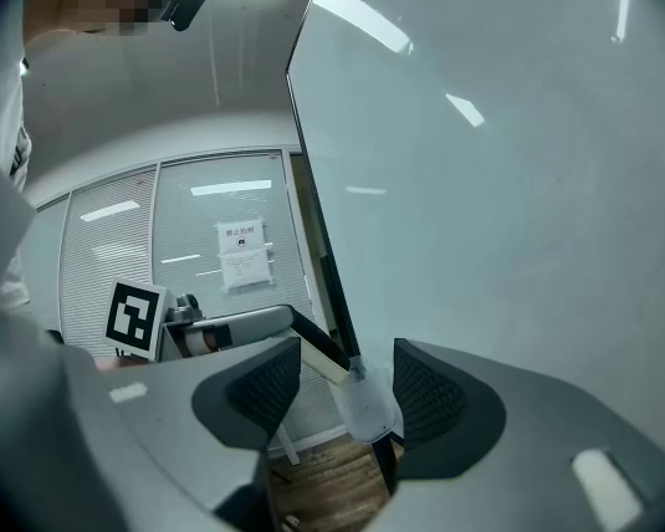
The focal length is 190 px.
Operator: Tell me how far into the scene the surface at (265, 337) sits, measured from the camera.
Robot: 17.1 centimeters
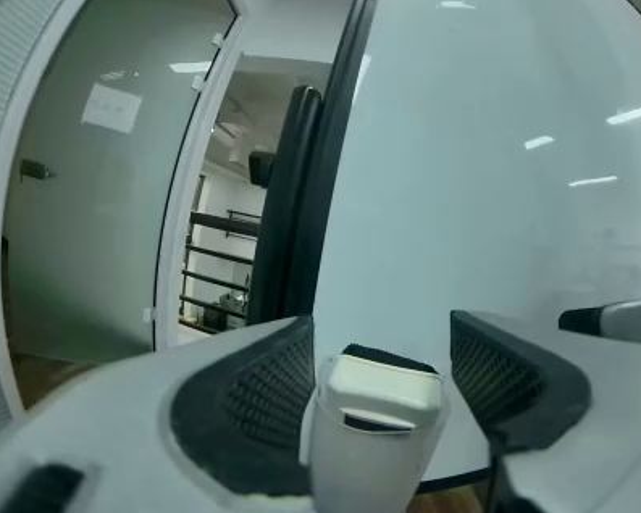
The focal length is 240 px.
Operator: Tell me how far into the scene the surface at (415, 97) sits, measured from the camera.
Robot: 14.0 centimeters
